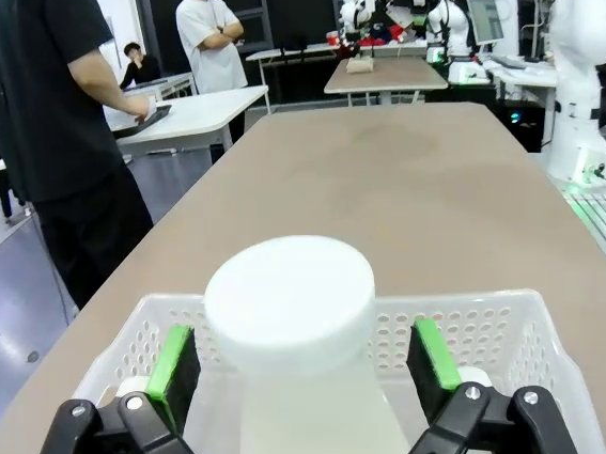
[request] Tell me the distance between the white cap @ 290,301 and the point at 205,420. I need it in centimetres.
[reply] 19.7
[request] What's the camera's distance to the point at 187,161 (centimetres)?
[reply] 348.8
[request] Measure the straight-line distance from the point at 497,298 to the point at 49,31. I need it in centimetres.
[reply] 104.1
[request] Identify the one closer to the camera: the white cap @ 290,301 or the point at 20,33.
[reply] white cap @ 290,301
[request] Which is nearer to us in this shot, the point at 84,162 or the point at 49,31?
[reply] point at 49,31
[request] Estimate the distance between the camera and the point at 497,298. I need it in centimetres.
[reply] 22.7
[request] I need the actual distance from the point at 20,33 to the point at 79,82, not the on-screen one. I need it in centimetres.
[reply] 21.4
